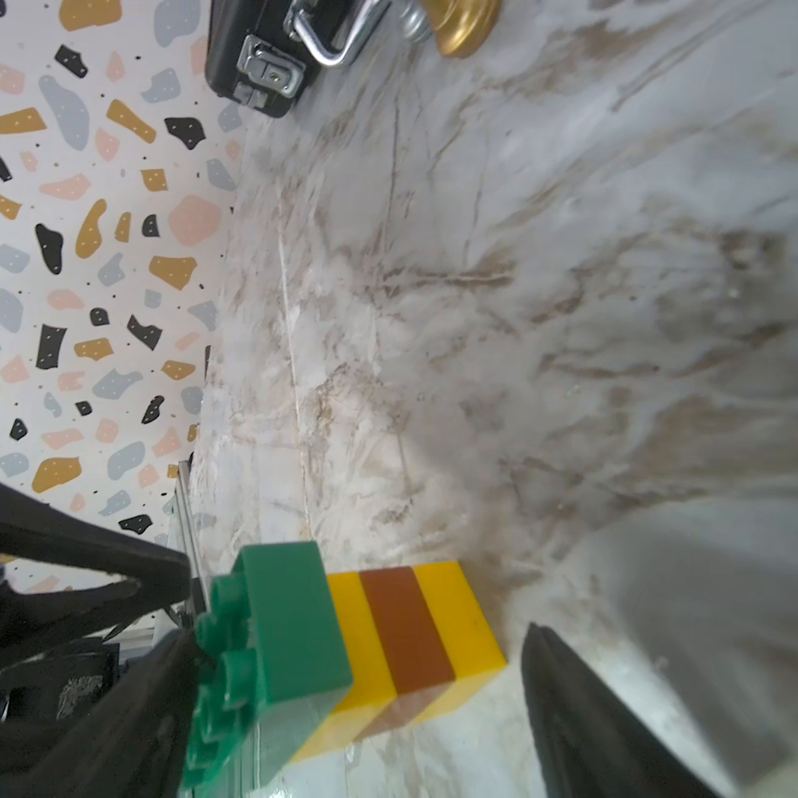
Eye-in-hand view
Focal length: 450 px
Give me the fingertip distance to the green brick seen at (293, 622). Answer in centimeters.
approx. 1.6 centimeters
